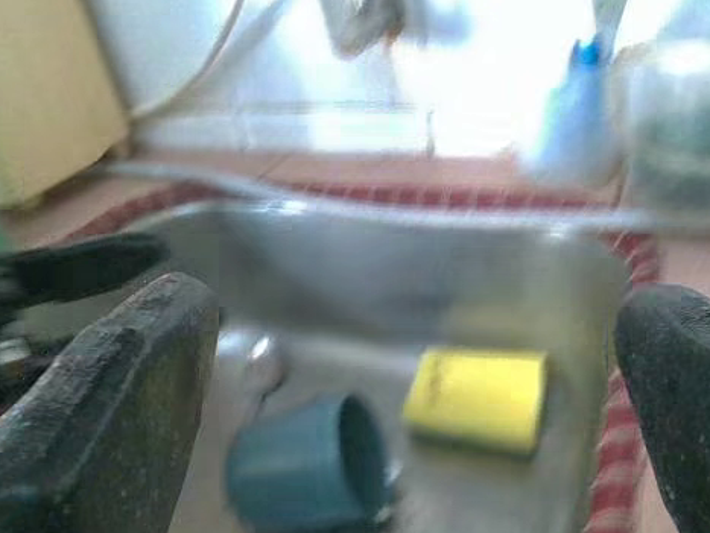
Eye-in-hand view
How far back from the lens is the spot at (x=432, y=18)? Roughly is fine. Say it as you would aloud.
Forty-four centimetres.
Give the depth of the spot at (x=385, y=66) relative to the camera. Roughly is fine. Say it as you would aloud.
Forty-seven centimetres.
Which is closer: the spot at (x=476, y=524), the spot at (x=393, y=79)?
The spot at (x=476, y=524).
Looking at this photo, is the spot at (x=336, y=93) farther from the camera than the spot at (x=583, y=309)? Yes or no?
Yes.
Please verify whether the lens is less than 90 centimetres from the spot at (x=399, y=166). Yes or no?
Yes.
